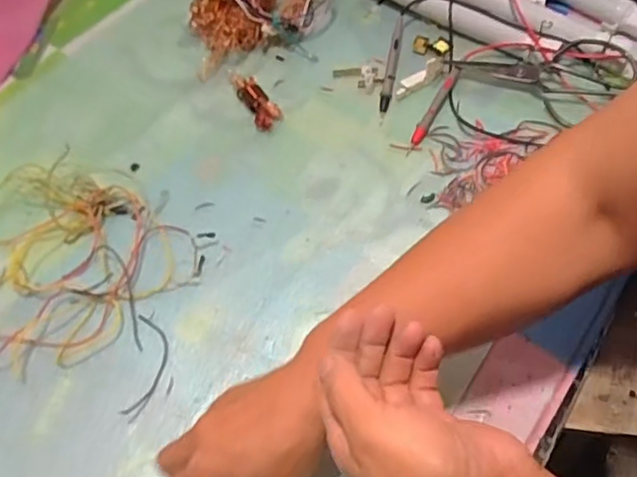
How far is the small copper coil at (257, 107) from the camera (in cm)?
66.4
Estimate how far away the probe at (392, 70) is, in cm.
68.4
